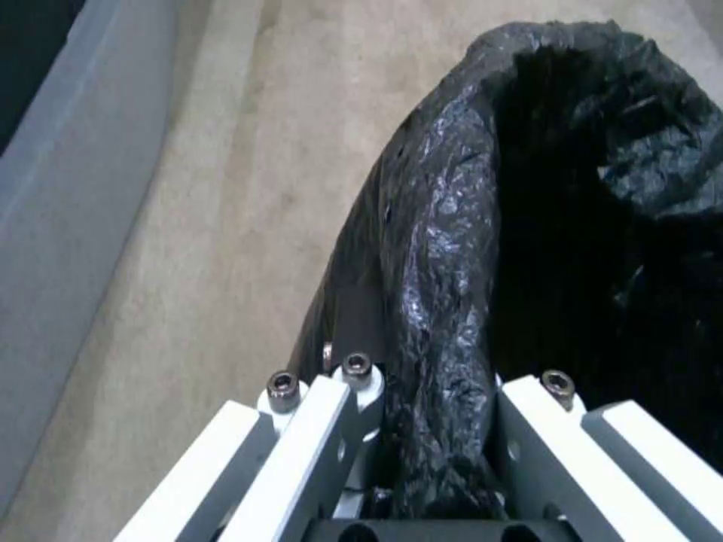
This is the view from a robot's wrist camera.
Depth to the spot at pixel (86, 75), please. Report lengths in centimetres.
Roughly 47.1 cm.
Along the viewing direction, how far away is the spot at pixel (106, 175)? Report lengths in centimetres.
About 51.4 cm.
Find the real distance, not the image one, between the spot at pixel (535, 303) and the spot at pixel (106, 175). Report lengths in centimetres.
They're about 56.4 cm apart.
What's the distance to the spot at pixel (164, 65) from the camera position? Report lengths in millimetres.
684 mm, roughly.
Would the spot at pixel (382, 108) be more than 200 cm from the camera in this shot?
no
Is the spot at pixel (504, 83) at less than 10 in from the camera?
yes
